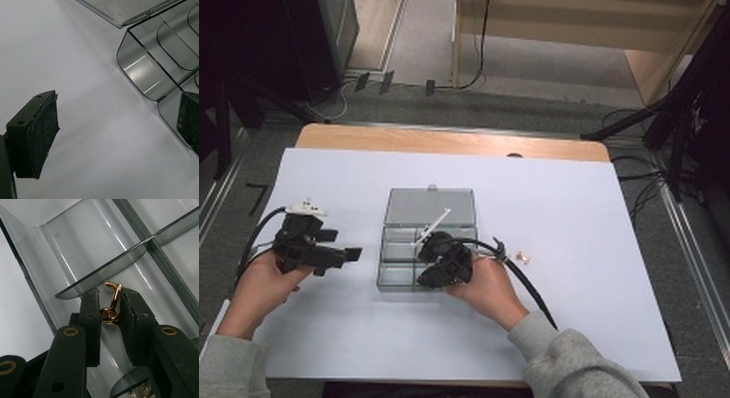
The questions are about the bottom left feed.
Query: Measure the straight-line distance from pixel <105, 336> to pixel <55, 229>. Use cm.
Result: They're about 8.3 cm apart.
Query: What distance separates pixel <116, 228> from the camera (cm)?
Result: The depth is 12.1 cm.
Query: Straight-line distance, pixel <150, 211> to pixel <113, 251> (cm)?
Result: Approximately 3.6 cm.
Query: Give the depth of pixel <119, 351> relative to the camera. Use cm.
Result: It's 11.1 cm away.
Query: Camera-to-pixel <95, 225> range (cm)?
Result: Depth: 12.4 cm.
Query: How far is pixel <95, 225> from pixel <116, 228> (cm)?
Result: About 1.5 cm, straight-line.
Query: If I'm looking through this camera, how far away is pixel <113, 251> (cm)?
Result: 11.9 cm, roughly.
